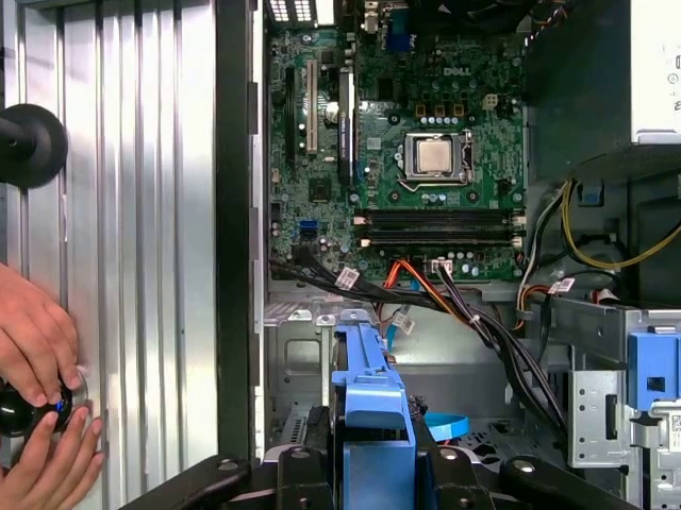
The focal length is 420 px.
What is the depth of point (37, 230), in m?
0.423
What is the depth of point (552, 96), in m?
0.362
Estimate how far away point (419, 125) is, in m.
0.403
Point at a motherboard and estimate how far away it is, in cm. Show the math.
Location: (396, 132)
Edge pixels: (270, 148), (521, 148)
Size in the image = 521 − 270 = 251 px
Actual size ≈ 24.2 cm
Depth = focal length × actual size ÷ size in the image = 420 × 24.2 ÷ 251 = 40.5 cm
